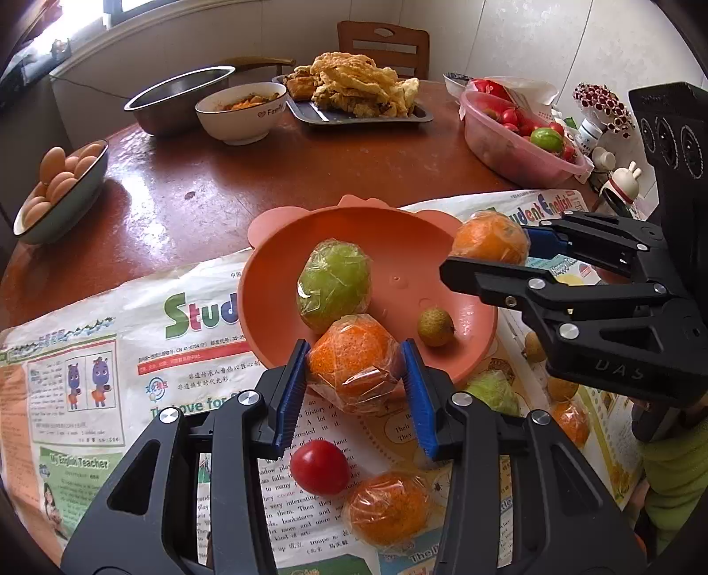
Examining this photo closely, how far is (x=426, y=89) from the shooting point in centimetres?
49.3

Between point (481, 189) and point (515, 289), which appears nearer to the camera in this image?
point (515, 289)

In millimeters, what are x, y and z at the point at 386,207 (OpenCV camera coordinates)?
(24, -55, 194)

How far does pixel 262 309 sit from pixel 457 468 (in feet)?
0.41

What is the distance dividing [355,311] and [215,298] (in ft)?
0.31

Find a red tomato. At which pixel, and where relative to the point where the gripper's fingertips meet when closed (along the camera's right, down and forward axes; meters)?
(320, 467), offset (-0.015, 0.049, -0.027)

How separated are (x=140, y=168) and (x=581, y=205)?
0.61 metres

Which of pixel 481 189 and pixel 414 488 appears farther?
pixel 481 189

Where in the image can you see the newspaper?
(89,354)

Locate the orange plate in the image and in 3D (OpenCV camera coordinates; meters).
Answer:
(398,239), at (0.033, -0.032, 0.195)

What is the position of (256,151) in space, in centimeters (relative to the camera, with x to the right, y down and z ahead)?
(-11.2, -15.2, 27.3)

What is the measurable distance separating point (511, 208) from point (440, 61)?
3.407 ft

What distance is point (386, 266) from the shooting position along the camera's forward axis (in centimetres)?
19.1

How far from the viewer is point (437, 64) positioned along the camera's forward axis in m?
0.84

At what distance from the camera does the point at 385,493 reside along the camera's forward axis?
0.303 ft

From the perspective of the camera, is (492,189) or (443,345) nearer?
(443,345)

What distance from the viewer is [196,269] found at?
172 millimetres

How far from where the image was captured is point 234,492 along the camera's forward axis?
4.2 centimetres

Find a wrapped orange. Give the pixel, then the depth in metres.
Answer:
(354, 365), 0.094 metres

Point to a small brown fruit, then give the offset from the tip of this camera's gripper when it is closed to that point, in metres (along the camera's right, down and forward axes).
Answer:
(435, 326), offset (0.047, -0.010, 0.019)

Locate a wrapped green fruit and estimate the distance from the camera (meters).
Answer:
(334, 285), 0.138 meters

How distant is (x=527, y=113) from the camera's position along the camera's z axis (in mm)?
326

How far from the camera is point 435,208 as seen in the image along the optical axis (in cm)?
23.7
